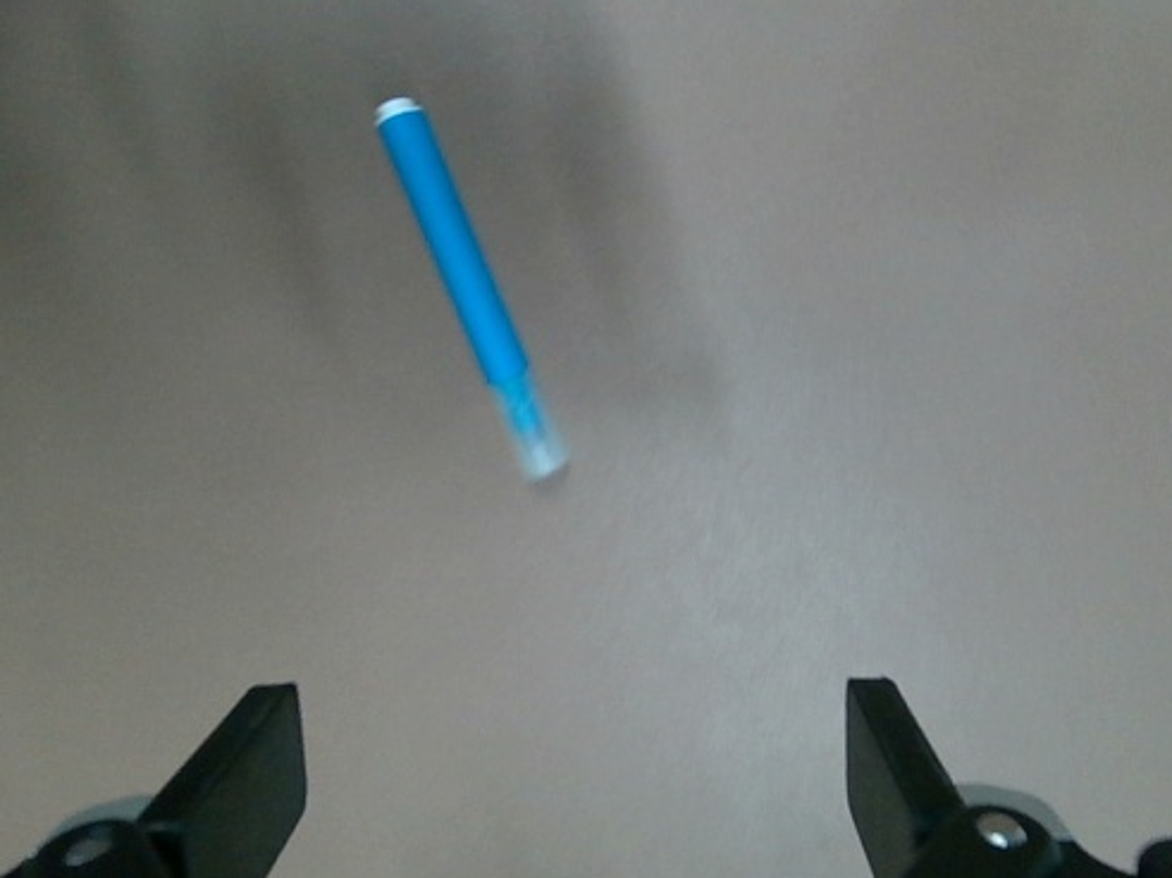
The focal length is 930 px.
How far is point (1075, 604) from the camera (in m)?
0.331
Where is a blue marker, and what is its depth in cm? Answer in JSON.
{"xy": [464, 273], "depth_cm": 30.3}
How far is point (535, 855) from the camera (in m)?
0.331
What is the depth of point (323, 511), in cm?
31.7
